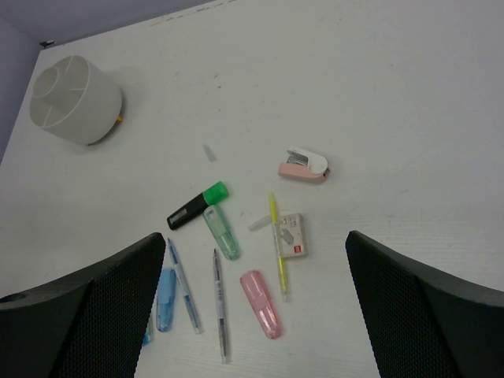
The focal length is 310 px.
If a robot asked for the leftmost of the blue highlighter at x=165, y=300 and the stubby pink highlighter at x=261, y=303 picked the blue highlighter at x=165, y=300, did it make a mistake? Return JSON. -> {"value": "no"}
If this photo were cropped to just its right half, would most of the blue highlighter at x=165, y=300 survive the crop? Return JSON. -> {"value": "no"}
